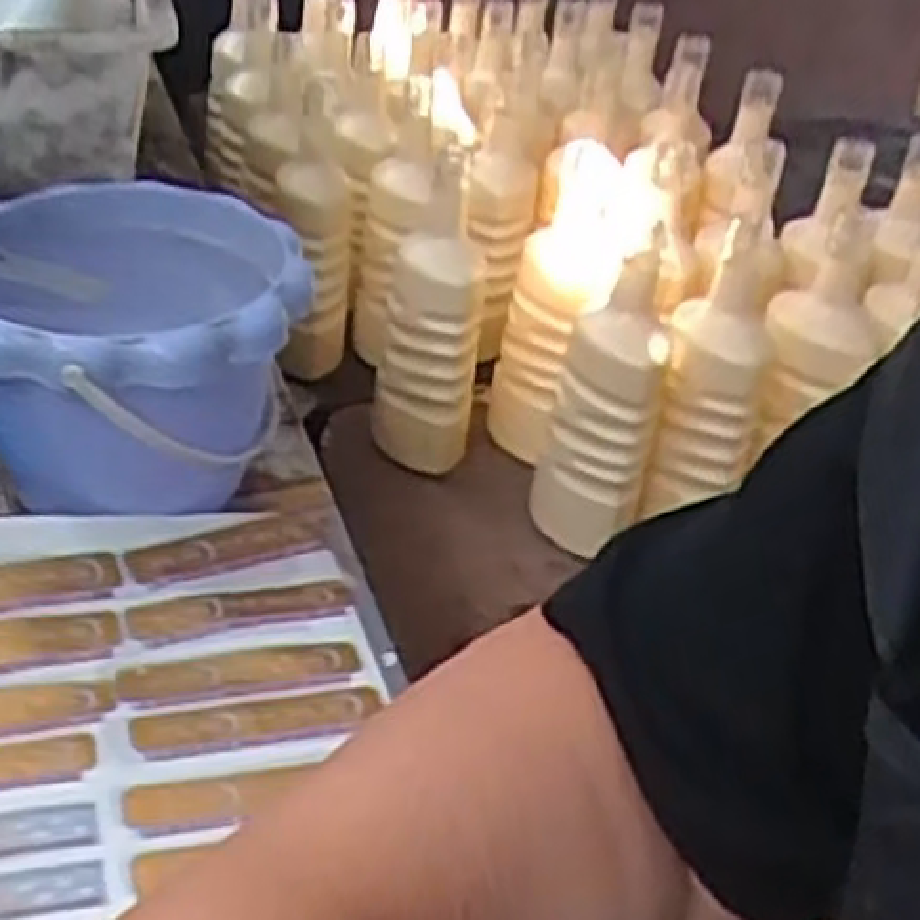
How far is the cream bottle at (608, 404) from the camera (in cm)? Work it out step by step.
Opposite edges: (645, 249), (568, 552)
Physical span ≈ 23.6 cm
Apparent span = √((645 - 568)² + (552 - 249)²) = 313 px
Focal length ≈ 1360 px
Depth = focal length · physical span / apparent span = 1360 · 23.6 / 313 = 102.5 cm
